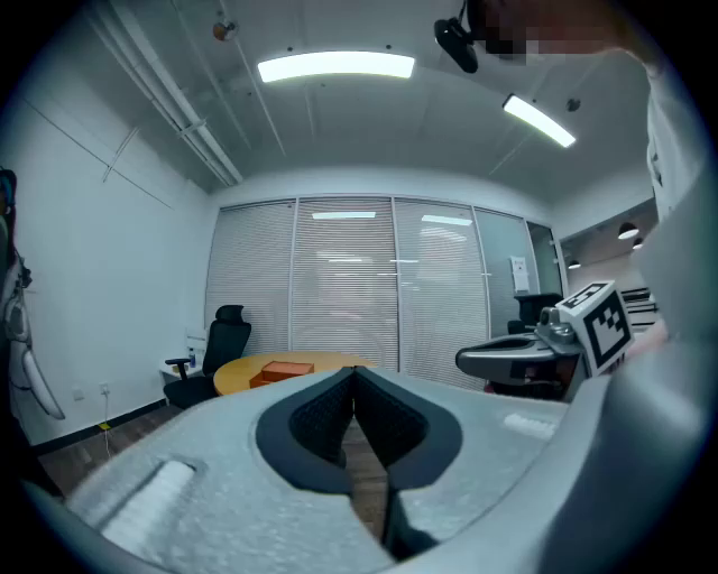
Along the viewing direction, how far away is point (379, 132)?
1.98 m
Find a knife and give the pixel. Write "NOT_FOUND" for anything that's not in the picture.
NOT_FOUND
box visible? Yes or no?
yes
